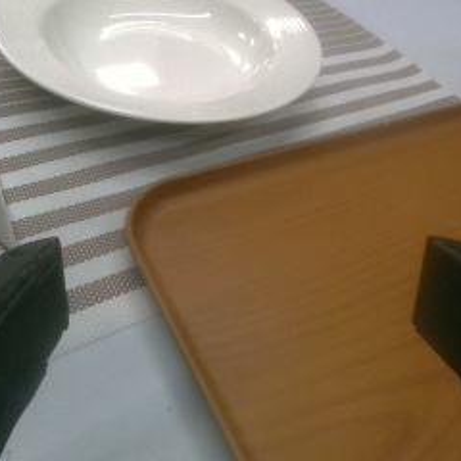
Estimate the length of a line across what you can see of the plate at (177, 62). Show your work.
Real size ≈ 18.4 cm
Edge pixels: (10, 61), (319, 61)
Size in the image = 319 - 10 = 309 px
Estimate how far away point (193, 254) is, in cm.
19.5
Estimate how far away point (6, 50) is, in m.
0.223
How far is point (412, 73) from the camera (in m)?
0.347
